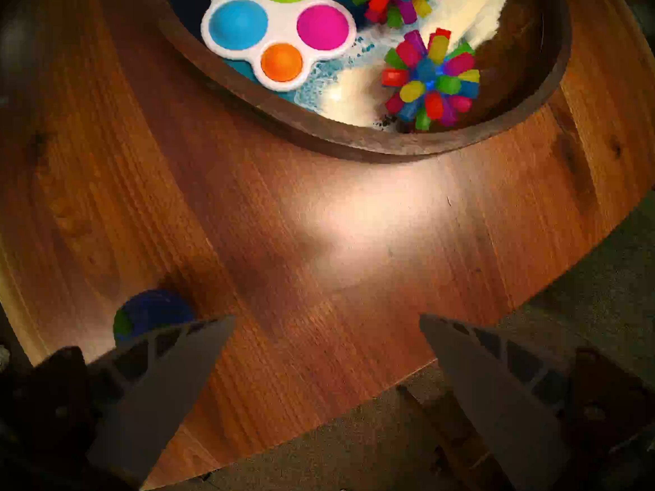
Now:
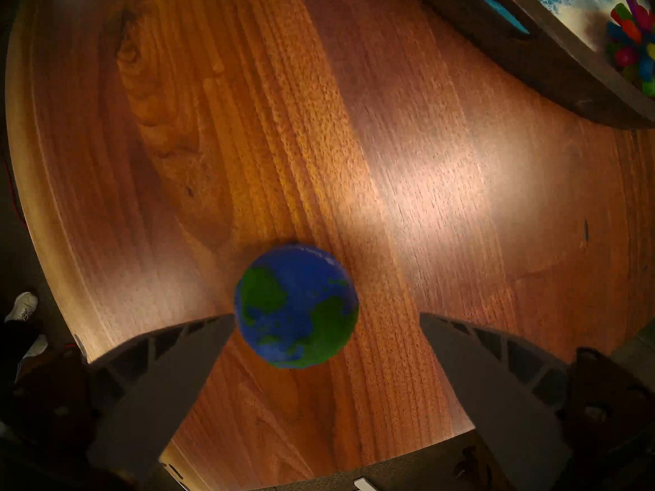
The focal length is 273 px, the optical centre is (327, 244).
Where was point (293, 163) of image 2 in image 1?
[152, 233]
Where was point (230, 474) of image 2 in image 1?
[159, 470]
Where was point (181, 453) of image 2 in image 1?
hidden
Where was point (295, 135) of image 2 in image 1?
[150, 214]
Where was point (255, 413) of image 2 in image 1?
hidden
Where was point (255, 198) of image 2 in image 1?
[131, 260]
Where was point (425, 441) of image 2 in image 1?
[298, 429]
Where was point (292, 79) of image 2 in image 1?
[144, 177]
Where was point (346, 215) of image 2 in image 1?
[193, 264]
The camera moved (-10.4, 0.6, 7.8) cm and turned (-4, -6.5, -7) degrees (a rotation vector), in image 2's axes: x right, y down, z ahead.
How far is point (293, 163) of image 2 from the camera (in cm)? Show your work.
In image 1: (152, 233)
Lens distortion: too large to triangulate
Estimated depth ≈ 16.5 cm
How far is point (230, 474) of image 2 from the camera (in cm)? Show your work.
In image 1: (159, 470)
Lens distortion: too large to triangulate
Estimated depth ≈ 21.7 cm
